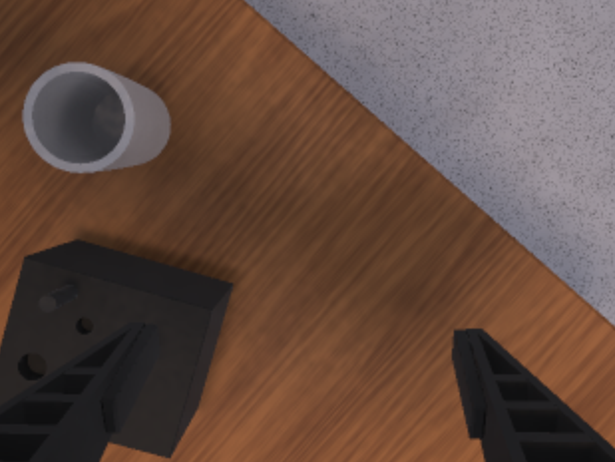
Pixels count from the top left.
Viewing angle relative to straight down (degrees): 7
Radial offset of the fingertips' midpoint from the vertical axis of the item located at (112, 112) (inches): 5
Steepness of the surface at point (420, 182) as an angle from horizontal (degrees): 0
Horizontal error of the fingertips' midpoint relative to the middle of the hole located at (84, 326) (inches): 4
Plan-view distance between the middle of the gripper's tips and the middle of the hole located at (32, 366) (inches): 6
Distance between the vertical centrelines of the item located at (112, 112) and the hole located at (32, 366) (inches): 4
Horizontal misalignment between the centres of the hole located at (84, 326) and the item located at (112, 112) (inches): 4
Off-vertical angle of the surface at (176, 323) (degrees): 90
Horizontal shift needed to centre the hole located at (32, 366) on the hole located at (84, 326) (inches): 1
